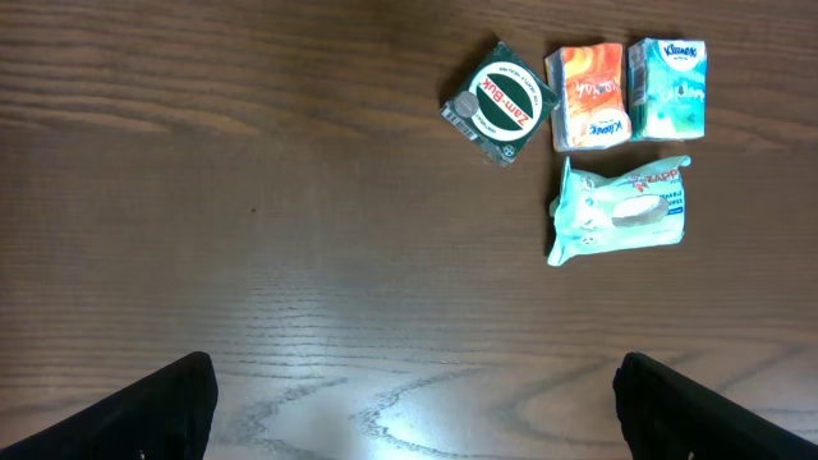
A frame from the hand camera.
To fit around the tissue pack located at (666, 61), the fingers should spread 5.7 centimetres.
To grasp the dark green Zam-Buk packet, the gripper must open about 6.1 centimetres.
